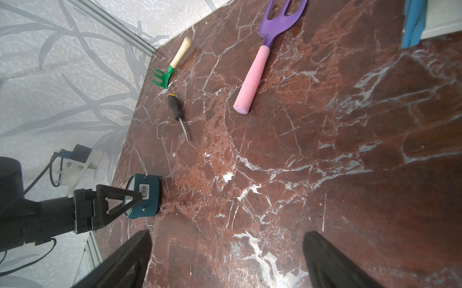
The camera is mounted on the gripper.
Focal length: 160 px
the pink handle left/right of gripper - Right
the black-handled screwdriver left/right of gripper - Left
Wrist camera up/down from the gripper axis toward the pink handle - Up
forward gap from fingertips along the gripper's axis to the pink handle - 203 mm
